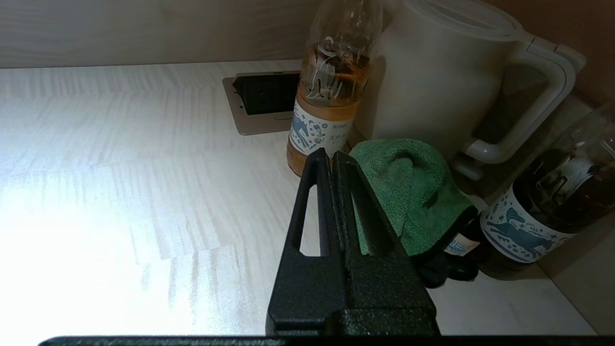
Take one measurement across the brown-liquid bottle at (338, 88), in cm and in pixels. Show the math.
True span ~ 6.2 cm
Opposite edges: (300, 78), (362, 94)
Span in the image = sqrt((362 - 300)**2 + (94 - 78)**2) = 64 px
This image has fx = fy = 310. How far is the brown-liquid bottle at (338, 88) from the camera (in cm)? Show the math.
Distance from the camera = focal length * true span / span in the image = 310 * 6.2 / 64 = 30.0 cm
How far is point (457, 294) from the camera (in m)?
0.30
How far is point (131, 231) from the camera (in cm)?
28.3
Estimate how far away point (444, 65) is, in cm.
27.3
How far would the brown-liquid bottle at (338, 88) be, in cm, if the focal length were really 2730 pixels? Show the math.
Distance from the camera = focal length * true span / span in the image = 2730 * 6.2 / 64 = 264.5 cm
